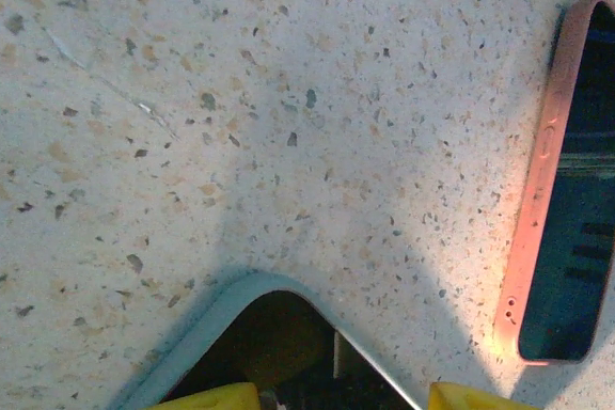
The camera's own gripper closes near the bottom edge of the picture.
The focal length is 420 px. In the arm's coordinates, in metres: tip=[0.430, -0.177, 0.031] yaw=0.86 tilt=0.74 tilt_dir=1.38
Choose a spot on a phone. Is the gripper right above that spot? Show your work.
Phone: at (567, 233)
Going straight down, the gripper lands at: (307, 383)
Gap right in the image ≈ 0.126 m
Gap up in the image ≈ 0.032 m
Image right, in the arm's axes = (cos(yaw), sin(yaw)) = (cos(0.86), sin(0.86)) = (0.652, 0.758)
Image up, in the arm's axes = (-sin(yaw), cos(yaw)) = (-0.758, 0.652)
Move = gap right · image right + gap up · image up = 0.126 · (0.652, 0.758) + 0.032 · (-0.758, 0.652) = (0.058, 0.116) m
Target = tip + move = (0.430, -0.177) + (0.058, 0.116) = (0.488, -0.061) m
Distance to move = √(0.058² + 0.116²) = 0.130 m
Lined up (within 0.02 m)? 0.130 ≥ 0.02, so no
